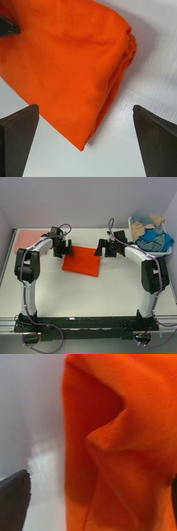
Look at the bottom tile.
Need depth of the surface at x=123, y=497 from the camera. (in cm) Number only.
13.3

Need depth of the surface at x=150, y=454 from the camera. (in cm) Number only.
12.5

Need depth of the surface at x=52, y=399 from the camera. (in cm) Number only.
13.7

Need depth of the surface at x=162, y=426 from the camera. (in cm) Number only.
11.1

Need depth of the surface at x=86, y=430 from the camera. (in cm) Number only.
12.8

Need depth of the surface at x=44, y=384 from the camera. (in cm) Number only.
13.2

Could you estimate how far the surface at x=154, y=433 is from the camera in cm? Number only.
11.2

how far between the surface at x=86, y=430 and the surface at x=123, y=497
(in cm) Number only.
3.9

